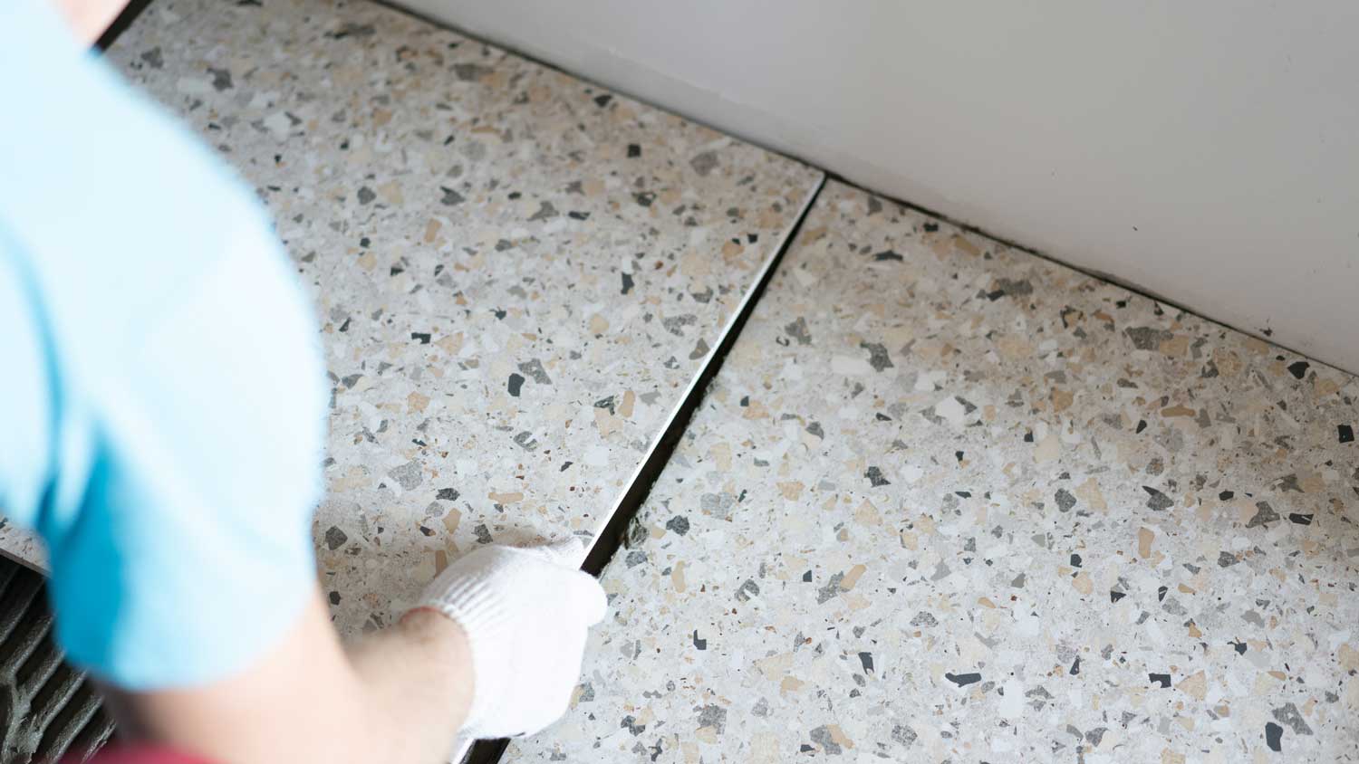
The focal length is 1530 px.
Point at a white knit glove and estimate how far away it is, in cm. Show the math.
Pixel: (519, 631)
Edge pixels: (515, 734), (524, 549)
Size in the image = √((524 − 515)² + (734 − 549)²) = 185 px
True size ≈ 10.0 cm
Depth = focal length × true size / size in the image = 1530 × 10.0 / 185 = 82.7 cm
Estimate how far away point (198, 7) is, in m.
1.126
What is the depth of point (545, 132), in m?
1.055
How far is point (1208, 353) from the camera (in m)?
0.958
